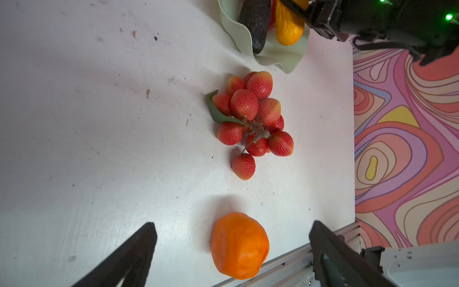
Input: To bring the avocado and the gripper together by moving only the avocado, which way should it go in the camera view: right or left?
Output: Left.
Input: Judging by the camera image, is 'the gripper is not to the right of the avocado' true or false?
Output: True.
